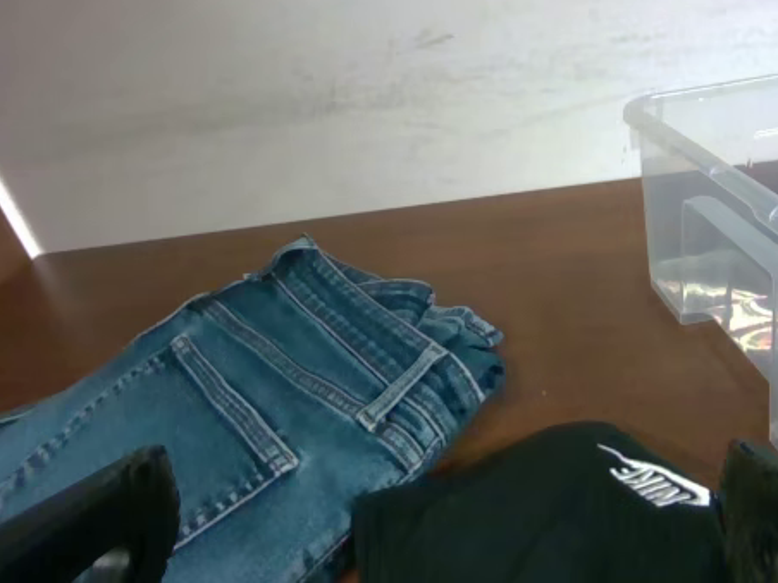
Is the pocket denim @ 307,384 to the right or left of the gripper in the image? left
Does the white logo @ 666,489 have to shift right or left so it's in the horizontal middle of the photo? left
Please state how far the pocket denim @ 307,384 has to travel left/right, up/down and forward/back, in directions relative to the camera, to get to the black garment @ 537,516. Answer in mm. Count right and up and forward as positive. +121, -35, -101
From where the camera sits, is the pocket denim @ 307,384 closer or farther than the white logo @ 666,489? farther
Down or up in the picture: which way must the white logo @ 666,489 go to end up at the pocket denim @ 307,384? up
